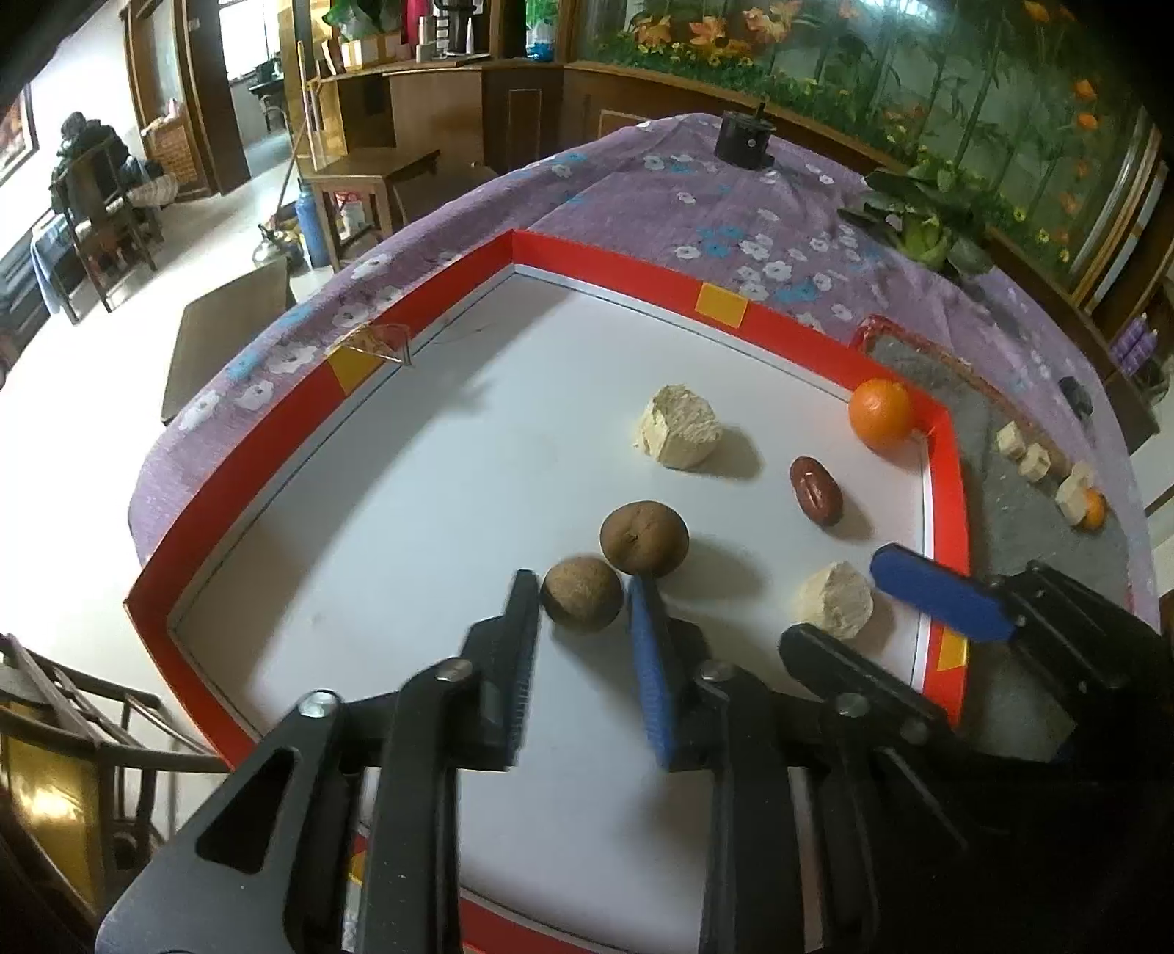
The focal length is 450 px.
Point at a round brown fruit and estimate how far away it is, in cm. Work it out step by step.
Pixel: (646, 534)
Edges: (599, 539), (688, 539)
Size in the image = 688 - 599 = 89 px
True size ≈ 2.7 cm
Distance = focal length × true size / size in the image = 450 × 2.7 / 89 = 13.7 cm
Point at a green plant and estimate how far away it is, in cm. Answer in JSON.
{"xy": [910, 197], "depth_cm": 29.3}
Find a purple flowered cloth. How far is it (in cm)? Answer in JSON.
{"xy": [650, 194], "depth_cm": 32.7}
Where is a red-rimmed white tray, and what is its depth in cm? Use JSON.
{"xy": [373, 518], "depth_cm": 14.7}
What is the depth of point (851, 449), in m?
0.185
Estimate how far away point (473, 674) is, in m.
0.077
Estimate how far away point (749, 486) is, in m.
0.166
